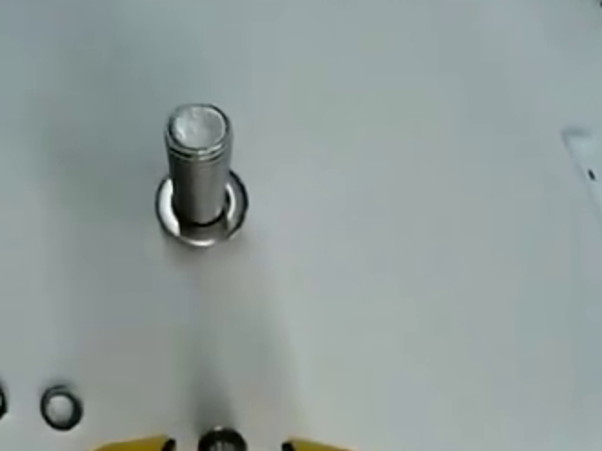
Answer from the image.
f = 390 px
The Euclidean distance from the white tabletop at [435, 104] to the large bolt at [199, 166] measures 0.175 m.
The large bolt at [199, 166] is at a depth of 0.105 m.
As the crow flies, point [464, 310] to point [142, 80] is 0.200 m.
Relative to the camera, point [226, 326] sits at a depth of 0.148 m.
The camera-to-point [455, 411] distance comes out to 0.159 m.
